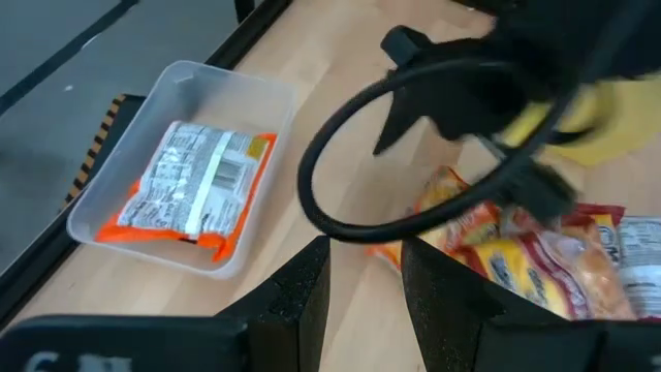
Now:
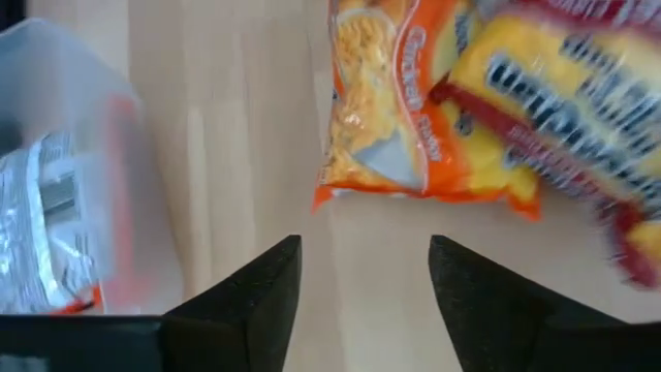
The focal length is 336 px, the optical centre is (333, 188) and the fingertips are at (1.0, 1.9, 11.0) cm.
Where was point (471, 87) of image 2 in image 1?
[480, 259]
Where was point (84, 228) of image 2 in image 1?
[232, 199]
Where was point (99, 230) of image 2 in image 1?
[239, 206]
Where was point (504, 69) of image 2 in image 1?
[499, 262]
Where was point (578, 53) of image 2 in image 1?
[531, 275]
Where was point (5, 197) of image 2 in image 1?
[194, 150]
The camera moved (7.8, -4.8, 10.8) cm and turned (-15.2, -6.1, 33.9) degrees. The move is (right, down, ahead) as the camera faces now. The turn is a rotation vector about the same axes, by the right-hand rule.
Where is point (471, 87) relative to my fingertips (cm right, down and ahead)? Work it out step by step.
In image 1: (480, 259)
Lens distortion: small
Corrected for the turn = (480, 259) rotated by (15.2, 6.1, -33.9) degrees = (515, 64)
Parallax in x = 515 - 471 = 44 px
Pixels from centre = 515 - 333 = 182 px
Depth = (focal length * move right - pixels from centre * move ahead) / parallax = (336 * 7.8 - 182 * 10.8) / 44 = (2620.8 - 1965.6) / 44 = 655.2 / 44 = 14.9 cm
Right of the camera = (x - centre x) * depth / focal length = (471 - 333) * 14.9 / 336 = 6.1 cm
Down from the camera = (y - centre y) * depth / focal length = (87 - 188) * 14.9 / 336 = -4.5 cm
From the fingertips = (right, down, depth) - fingertips = (6.1, -4.5, 14.9) - (1.0, 1.9, 11.0) = (5.1, -6.4, 3.9) cm
Would the fingertips close on that exact spot? no
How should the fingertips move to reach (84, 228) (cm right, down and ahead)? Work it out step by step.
In image 1: (232, 199)
Lens distortion: small
Corrected for the turn = (232, 199) rotated by (15.2, 6.1, -33.9) degrees = (265, 158)
Parallax in x = 265 - 84 = 181 px
Pixels from centre = 265 - 333 = -68 px
Depth = (focal length * move right - pixels from centre * move ahead) / parallax = (336 * 7.8 - (-68) * 10.8) / 181 = (2620.8 - (-734.4)) / 181 = 3355.2 / 181 = 18.5 cm
Right of the camera ≈ -13.9 cm
Down from the camera ≈ 2.2 cm
From the fingertips = (right, down, depth) - fingertips = (-13.9, 2.2, 18.5) - (1.0, 1.9, 11.0) = (-14.9, 0.3, 7.5) cm
Would the fingertips close on that exact spot? no
